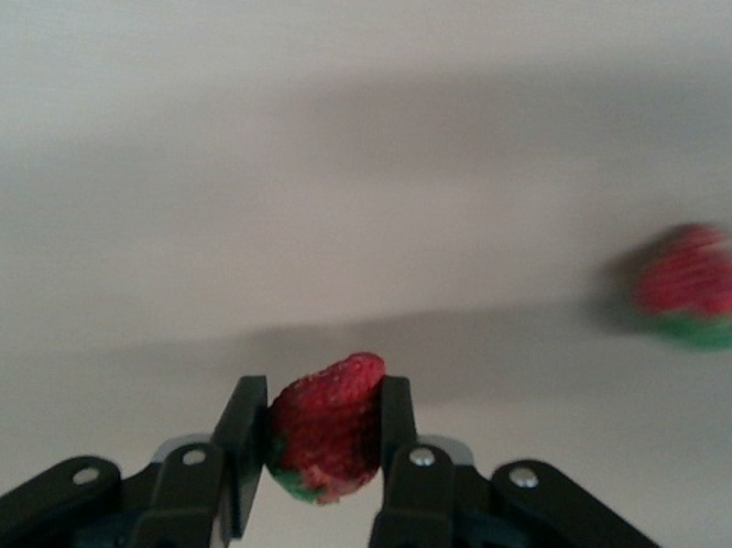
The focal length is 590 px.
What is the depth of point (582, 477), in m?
0.208
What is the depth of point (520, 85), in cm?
17.3
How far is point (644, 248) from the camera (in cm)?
18.5
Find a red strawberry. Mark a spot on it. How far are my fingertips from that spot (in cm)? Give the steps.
Where the fingertips would meet: at (326, 412), depth: about 16.4 cm
Red strawberry: at (327, 428), depth: about 14.1 cm
Forward = object depth - fingertip depth = 14.1 - 16.4 = -2.3 cm
Right of the fingertips: about 0.2 cm
Down from the fingertips: about -0.4 cm
Straight-line distance = sqrt(forward^2 + right^2 + down^2) = sqrt((-2.3)^2 + 0.2^2 + (-0.4)^2) = 2.3 cm
